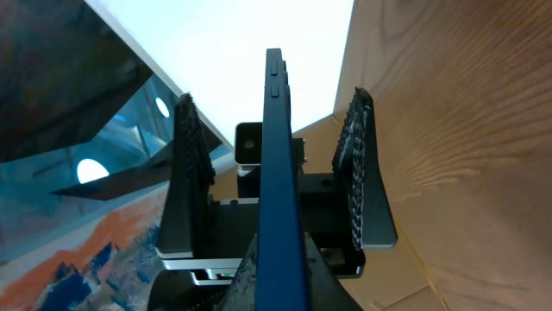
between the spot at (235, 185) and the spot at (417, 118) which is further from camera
The spot at (235, 185)
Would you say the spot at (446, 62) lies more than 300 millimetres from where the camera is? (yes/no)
Yes
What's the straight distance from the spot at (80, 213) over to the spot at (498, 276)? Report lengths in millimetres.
1149 millimetres
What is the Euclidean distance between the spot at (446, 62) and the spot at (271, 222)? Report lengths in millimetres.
383 millimetres
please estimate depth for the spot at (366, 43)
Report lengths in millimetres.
527 millimetres
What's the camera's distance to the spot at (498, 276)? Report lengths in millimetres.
476 millimetres
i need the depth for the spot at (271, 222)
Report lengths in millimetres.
76 millimetres
